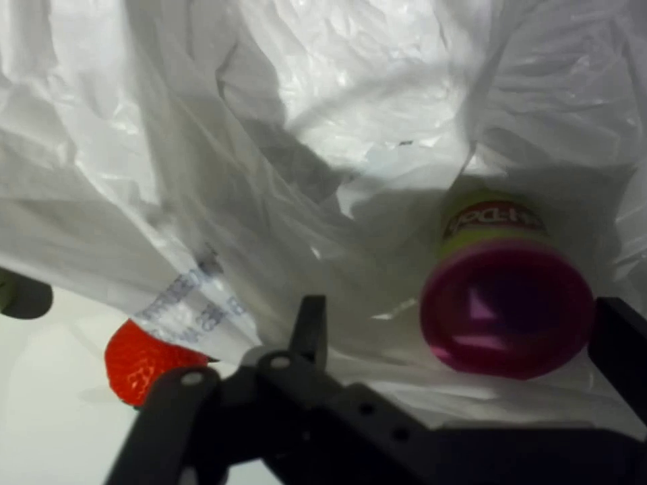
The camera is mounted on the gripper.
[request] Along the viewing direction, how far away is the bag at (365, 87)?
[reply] It's roughly 17.3 cm from the lens.
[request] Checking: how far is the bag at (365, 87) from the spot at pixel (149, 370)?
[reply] That's roughly 14.2 cm.
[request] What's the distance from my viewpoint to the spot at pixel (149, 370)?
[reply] The spot at pixel (149, 370) sits about 20.9 cm away.
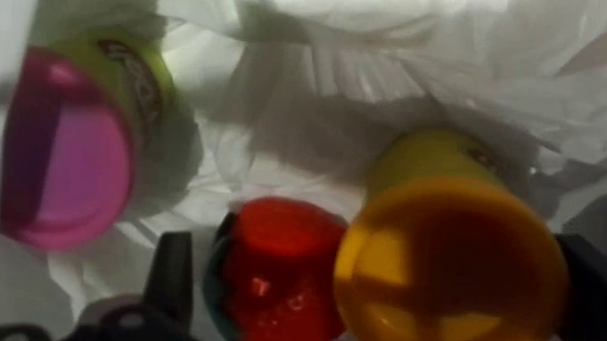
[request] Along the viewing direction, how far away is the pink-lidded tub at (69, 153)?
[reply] It's roughly 14.7 cm from the lens.
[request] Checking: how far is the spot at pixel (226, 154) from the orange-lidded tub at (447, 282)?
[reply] That's roughly 7.6 cm.
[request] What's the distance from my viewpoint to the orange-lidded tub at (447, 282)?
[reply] The orange-lidded tub at (447, 282) sits about 15.0 cm away.
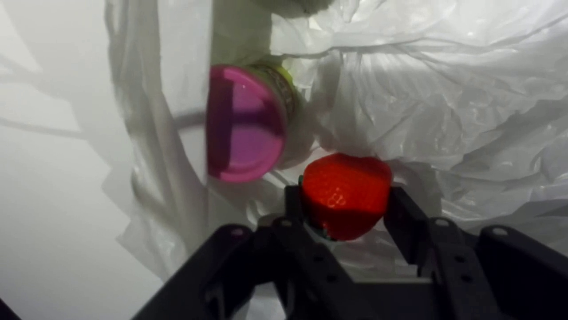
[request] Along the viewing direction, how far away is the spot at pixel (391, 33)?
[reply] It's roughly 13.9 cm from the lens.
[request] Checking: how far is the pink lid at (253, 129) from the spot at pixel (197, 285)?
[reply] That's roughly 6.2 cm.
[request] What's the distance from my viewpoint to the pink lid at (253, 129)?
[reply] The pink lid at (253, 129) sits about 12.9 cm away.
